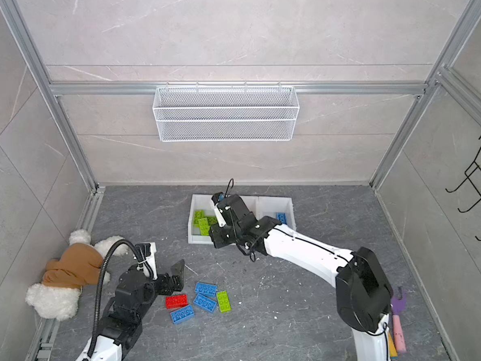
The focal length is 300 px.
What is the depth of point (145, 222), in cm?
111.0
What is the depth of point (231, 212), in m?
0.711
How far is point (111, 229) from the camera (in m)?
1.092
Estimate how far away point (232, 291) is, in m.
0.935
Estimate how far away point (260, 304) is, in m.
0.911
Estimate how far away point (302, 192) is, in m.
1.214
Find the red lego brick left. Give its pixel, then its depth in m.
(172, 301), 0.893 m
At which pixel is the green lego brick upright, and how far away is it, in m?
(224, 302), 0.904 m
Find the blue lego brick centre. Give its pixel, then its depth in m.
(202, 302), 0.892 m
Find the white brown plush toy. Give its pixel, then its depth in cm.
(75, 270), 88.7 cm
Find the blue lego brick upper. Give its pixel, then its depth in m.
(210, 290), 0.918 m
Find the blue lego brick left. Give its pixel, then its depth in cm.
(178, 316), 87.2 cm
